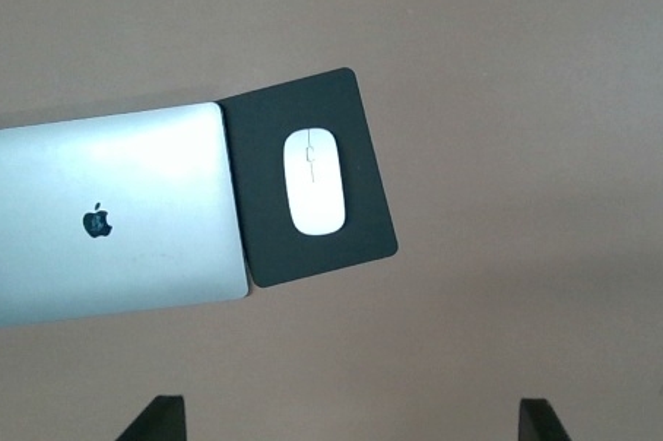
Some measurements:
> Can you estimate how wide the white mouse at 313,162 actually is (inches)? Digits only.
2.2
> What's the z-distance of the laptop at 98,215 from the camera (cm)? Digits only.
60.0
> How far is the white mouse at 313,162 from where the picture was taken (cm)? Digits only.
59.4
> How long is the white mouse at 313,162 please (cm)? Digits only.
11.3
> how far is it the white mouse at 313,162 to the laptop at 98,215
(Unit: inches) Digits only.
9.3
